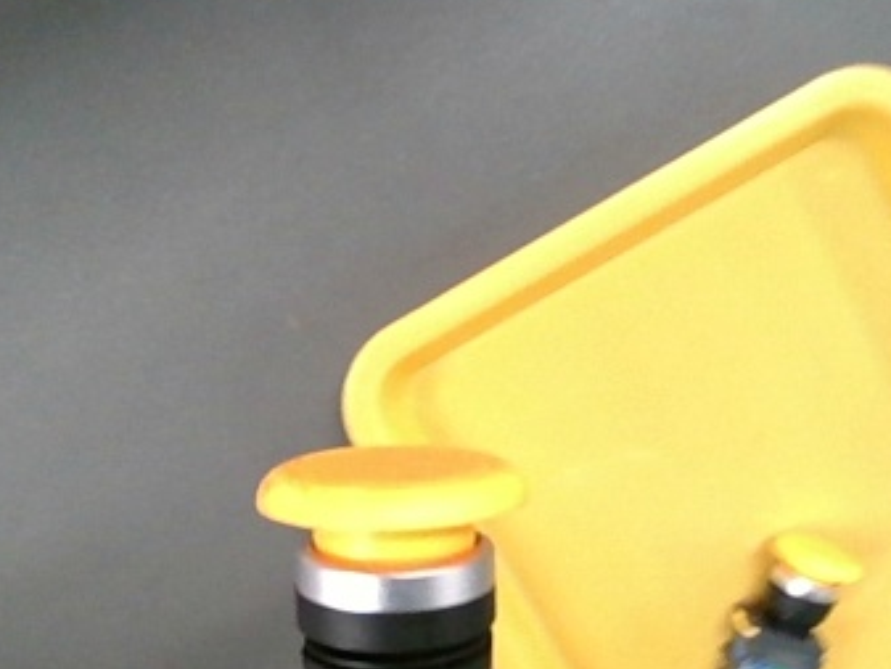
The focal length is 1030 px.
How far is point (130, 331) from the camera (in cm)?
45.0
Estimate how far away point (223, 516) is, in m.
0.468
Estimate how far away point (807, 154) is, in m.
0.419
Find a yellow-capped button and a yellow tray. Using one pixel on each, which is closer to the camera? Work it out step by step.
Yellow-capped button: pixel (376, 506), depth ≈ 13.9 cm
Yellow tray: pixel (789, 334), depth ≈ 43.6 cm
Comparison: 13.9 < 43.6
Closer to the camera: yellow-capped button
